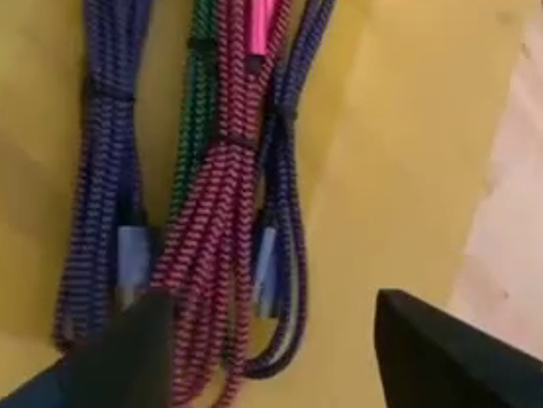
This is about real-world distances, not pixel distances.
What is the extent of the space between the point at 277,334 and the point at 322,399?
37mm

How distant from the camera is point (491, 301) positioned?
0.250m

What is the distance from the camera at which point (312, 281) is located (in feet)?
0.716

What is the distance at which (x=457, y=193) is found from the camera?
9.57 inches

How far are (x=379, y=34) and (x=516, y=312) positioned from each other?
12.1 centimetres

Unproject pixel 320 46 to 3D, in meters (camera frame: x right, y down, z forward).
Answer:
(0.016, -0.053, 0.217)

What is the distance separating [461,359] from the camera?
80mm

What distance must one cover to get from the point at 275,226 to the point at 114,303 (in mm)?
53

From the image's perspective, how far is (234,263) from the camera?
180 mm

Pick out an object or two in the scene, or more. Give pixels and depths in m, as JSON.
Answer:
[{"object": "yellow tray", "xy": [444, 83], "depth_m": 0.240}]

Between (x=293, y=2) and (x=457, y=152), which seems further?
(x=457, y=152)

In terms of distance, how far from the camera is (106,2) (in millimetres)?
173

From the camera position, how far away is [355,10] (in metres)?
0.223

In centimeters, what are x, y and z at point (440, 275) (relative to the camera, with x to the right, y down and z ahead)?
(6.2, 2.6, 24.0)

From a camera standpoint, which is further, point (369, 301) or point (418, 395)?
point (369, 301)

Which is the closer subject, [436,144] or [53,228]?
[53,228]

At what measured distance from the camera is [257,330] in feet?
0.660

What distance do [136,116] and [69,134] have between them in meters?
0.020
